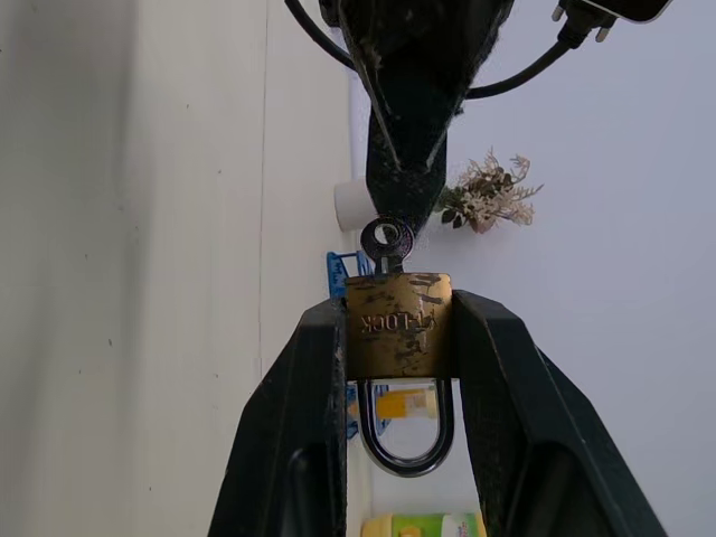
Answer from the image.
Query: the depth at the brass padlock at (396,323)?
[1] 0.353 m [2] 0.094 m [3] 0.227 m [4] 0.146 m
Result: 2
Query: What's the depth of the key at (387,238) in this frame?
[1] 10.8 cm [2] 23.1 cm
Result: 1
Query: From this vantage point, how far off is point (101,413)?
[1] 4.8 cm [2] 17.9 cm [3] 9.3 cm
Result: 2
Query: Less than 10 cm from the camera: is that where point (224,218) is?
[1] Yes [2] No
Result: 2
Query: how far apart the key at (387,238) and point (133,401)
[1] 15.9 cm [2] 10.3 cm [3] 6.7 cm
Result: 1
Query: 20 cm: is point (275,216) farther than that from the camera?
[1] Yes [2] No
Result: 1
